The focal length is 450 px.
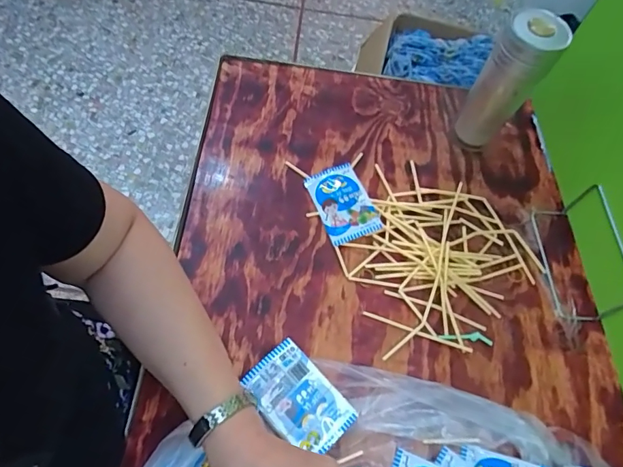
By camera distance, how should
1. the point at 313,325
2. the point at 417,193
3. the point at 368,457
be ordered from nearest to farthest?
the point at 368,457 < the point at 313,325 < the point at 417,193

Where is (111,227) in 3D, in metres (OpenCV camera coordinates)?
(-0.158, -0.005, 0.345)

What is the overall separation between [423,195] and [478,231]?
8.3 centimetres

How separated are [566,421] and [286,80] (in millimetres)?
573

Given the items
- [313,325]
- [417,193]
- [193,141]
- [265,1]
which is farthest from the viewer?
[265,1]

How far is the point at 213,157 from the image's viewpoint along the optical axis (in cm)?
60.1

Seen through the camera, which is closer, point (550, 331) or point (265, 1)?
point (550, 331)

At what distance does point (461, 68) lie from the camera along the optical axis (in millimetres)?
973

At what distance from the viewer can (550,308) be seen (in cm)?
55.4

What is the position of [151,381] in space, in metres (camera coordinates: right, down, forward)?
(-0.167, 0.154, 0.461)

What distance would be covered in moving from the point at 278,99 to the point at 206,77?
0.953 meters

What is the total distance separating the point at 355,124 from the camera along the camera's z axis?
64.9 centimetres

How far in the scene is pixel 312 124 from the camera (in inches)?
25.34

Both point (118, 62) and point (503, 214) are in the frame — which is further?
point (118, 62)

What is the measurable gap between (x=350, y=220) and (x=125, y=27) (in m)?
1.470

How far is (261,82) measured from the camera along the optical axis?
0.677m

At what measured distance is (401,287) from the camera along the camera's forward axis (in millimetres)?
537

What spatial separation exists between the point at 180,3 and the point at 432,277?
1605 millimetres

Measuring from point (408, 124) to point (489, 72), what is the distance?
13.5 cm

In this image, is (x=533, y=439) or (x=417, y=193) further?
(x=417, y=193)

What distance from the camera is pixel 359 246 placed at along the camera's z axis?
0.554 meters

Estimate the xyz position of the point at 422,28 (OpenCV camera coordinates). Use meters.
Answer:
(0.270, -0.500, 1.097)

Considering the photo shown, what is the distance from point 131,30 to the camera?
158.6 cm
